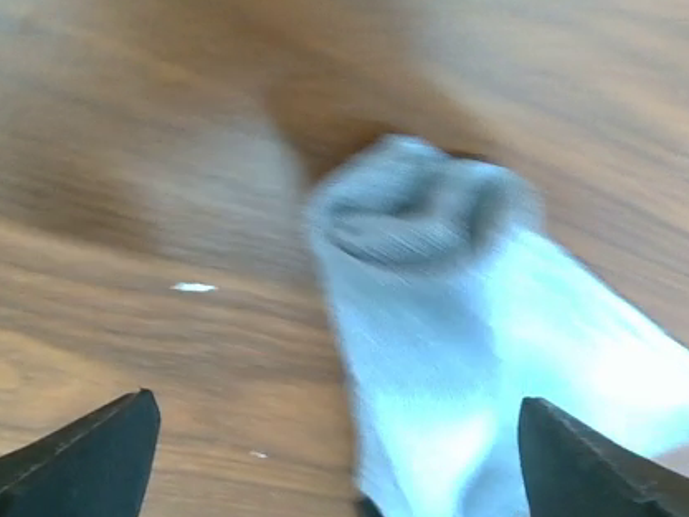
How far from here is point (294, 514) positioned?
0.907ft

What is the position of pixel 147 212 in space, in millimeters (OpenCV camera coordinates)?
(-50, -12, 167)

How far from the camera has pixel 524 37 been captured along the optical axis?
0.500 ft

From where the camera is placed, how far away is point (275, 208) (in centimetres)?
17.2

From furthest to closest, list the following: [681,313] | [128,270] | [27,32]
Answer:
[681,313]
[128,270]
[27,32]

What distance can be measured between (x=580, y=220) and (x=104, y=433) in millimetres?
143

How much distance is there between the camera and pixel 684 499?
0.084 meters

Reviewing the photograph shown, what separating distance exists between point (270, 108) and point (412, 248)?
0.166 feet

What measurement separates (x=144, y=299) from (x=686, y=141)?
16.0cm

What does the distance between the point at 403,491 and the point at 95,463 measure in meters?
0.122

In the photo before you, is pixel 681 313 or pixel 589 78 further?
pixel 681 313

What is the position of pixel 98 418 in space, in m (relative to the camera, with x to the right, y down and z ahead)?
(-0.047, 0.031, 0.122)

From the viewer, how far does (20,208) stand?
16.1cm

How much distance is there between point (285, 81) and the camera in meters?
0.151

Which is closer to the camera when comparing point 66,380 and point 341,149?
point 341,149

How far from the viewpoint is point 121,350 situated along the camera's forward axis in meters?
0.197

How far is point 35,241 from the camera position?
167 mm

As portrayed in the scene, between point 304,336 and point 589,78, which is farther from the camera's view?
point 304,336

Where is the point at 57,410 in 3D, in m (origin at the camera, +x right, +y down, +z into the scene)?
(-0.093, 0.049, 0.209)

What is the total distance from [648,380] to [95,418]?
0.216m

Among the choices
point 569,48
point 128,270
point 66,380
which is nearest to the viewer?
point 569,48

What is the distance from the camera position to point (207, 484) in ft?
0.820

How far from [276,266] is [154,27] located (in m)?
0.071
